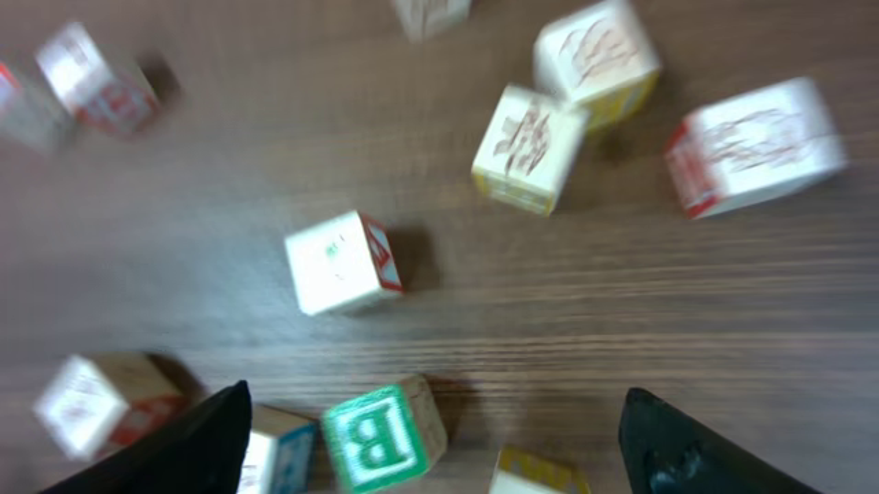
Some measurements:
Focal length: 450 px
If the robot visits the pale cube at pixel <526, 155> first and then the white cube at pixel <756, 146>, which way does it travel between them, right or left?
right
If I stand where the camera is, which way do I move my hand to go from the pale cube at pixel <526, 155> to the white cube at pixel <756, 146>, right or left?
right
